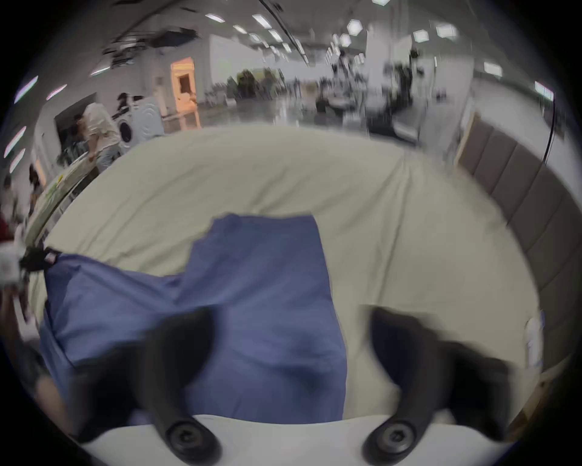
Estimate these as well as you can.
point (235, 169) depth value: 38.3 centimeters
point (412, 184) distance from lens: 38.4 centimeters
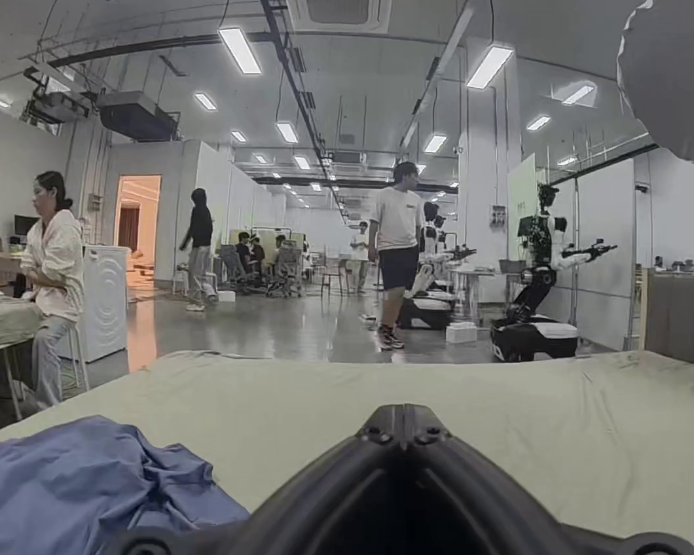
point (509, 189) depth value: 473.4 centimeters
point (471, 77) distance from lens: 455.5 centimeters
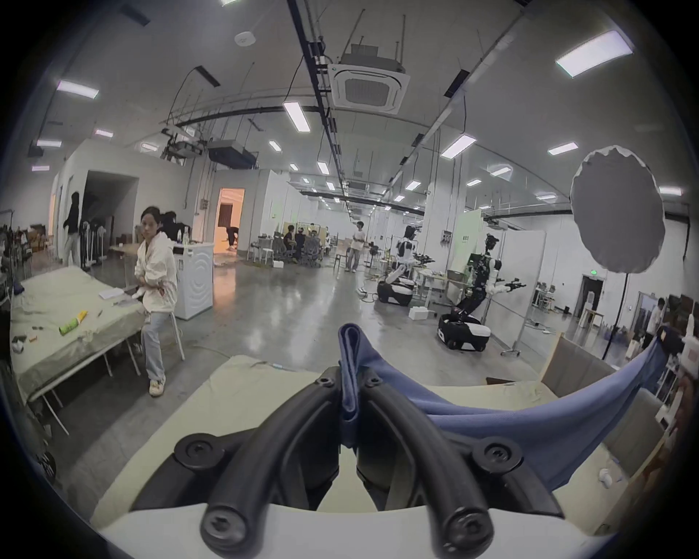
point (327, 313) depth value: 312.2 centimeters
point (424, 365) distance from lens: 198.3 centimeters
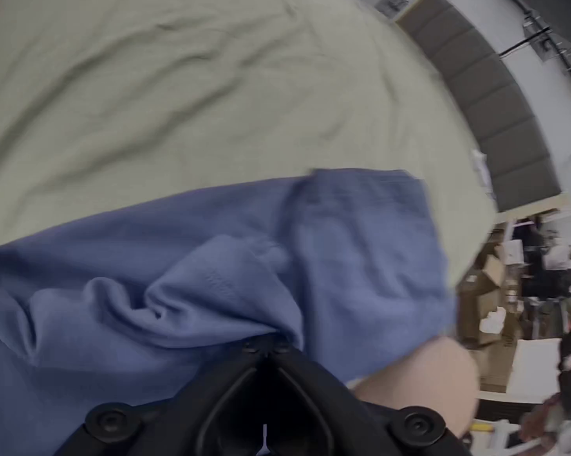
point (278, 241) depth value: 14.2 centimeters
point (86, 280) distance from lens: 8.7 centimeters
